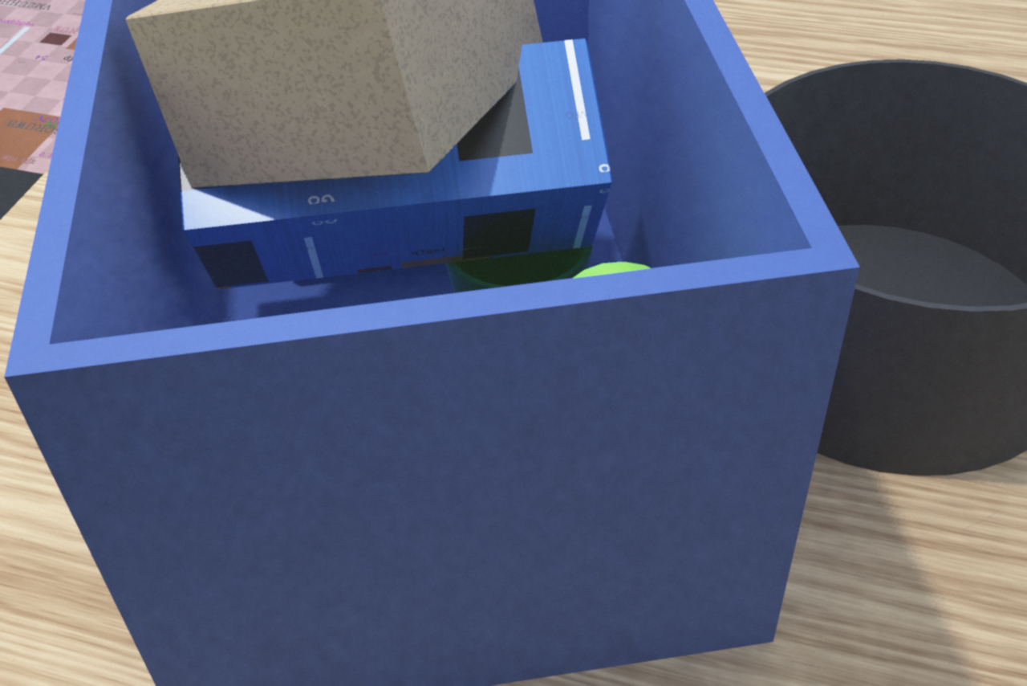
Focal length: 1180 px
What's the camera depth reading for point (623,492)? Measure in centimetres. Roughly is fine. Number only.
43
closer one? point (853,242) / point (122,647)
point (122,647)
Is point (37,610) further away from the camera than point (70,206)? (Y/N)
Y
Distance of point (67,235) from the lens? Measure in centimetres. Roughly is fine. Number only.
39
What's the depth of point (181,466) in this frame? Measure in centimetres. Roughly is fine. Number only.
38
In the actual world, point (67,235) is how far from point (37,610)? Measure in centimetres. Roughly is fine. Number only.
23
